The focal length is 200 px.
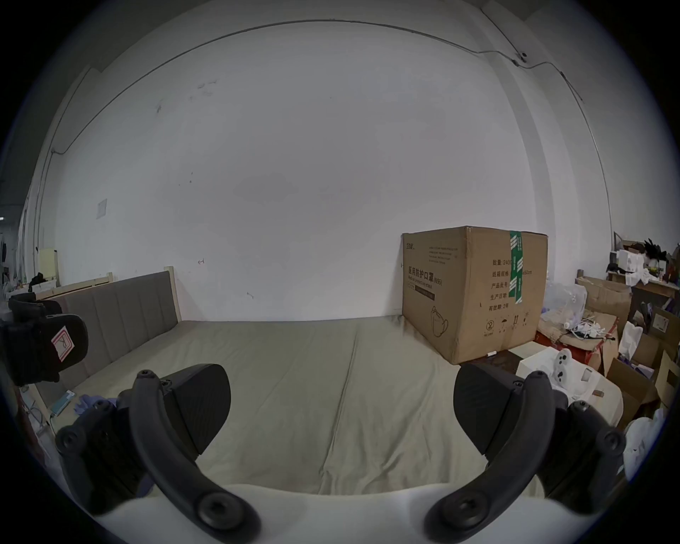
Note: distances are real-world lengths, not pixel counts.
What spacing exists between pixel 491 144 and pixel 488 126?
0.18m

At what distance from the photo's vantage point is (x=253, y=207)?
1062 mm

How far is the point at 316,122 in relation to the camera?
3.303ft

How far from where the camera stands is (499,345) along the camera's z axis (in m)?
0.61

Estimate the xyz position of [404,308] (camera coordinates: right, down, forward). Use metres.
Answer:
(0.388, 0.219, 1.164)

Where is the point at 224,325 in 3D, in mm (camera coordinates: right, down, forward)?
(-687, 317, 1047)

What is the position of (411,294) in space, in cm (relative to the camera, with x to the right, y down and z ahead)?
(38.9, 11.8, 104.8)

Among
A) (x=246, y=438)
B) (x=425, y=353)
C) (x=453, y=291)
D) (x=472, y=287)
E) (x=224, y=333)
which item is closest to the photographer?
(x=246, y=438)

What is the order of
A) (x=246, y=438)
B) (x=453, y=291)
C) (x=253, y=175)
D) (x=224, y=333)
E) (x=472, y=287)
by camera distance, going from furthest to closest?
(x=253, y=175)
(x=224, y=333)
(x=453, y=291)
(x=472, y=287)
(x=246, y=438)

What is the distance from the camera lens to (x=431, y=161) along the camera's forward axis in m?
1.07

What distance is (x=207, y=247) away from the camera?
1.07 metres

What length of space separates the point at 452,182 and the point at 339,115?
0.84 m

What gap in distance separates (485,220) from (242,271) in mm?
1635

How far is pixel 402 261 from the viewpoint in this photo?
1.16m

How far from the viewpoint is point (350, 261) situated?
1.14 meters

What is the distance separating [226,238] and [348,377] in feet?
3.32

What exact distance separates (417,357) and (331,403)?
38.2 centimetres

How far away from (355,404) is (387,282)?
31.35 inches

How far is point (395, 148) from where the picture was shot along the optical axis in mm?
1054

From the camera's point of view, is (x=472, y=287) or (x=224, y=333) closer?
(x=472, y=287)

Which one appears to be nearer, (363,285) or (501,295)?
(501,295)

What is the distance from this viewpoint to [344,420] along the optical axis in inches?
16.33
